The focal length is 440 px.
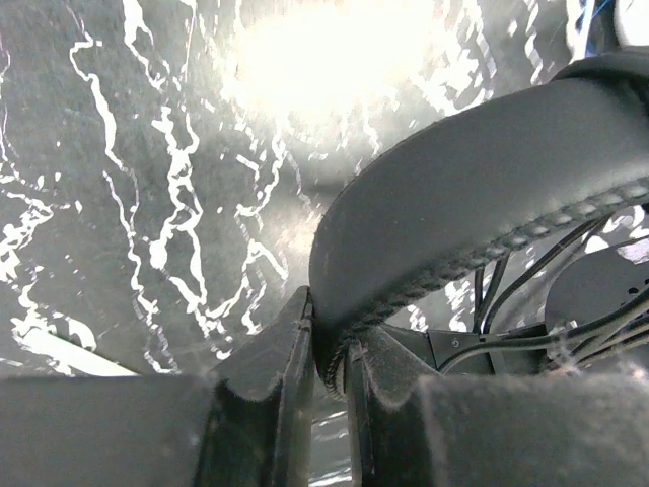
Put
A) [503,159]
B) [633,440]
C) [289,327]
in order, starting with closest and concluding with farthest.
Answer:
[633,440] → [503,159] → [289,327]

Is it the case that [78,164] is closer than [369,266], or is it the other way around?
[369,266]

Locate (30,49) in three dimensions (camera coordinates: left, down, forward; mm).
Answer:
(189, -125, 285)

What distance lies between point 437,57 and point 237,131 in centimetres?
15.8

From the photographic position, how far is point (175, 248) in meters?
0.336

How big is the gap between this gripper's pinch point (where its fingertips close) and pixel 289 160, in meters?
0.200

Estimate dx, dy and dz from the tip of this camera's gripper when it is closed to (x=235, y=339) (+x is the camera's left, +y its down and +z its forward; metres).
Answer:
(0.075, 0.060, 0.215)

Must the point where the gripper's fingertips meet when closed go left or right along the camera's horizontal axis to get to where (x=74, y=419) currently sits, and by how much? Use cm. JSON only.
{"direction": "left", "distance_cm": 2.0}

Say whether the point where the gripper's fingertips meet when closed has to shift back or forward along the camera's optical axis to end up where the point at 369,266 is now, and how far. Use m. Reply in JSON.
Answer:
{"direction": "back", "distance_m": 0.056}

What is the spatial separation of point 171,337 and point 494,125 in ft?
1.075

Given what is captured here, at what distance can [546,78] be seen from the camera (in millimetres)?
341

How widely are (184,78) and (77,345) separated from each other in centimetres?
22.0

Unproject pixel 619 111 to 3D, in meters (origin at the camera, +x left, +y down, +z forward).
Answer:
(-0.054, -0.024, 0.079)

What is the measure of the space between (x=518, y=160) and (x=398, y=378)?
0.045 metres

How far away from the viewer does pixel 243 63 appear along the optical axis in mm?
306

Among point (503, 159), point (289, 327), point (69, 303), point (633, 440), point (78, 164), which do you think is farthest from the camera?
point (69, 303)

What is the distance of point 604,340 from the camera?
15.8cm

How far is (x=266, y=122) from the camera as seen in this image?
12.58 inches

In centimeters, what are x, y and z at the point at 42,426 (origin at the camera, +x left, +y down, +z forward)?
(2.0, 1.3, 3.2)

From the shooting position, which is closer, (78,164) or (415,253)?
(415,253)

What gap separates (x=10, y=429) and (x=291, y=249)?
12.52 inches

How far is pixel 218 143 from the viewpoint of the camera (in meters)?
0.319

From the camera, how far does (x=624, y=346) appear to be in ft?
0.538

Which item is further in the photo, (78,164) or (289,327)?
(78,164)

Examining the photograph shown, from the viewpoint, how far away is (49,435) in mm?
31

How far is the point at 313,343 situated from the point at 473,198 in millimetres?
55

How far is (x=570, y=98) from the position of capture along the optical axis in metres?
0.082
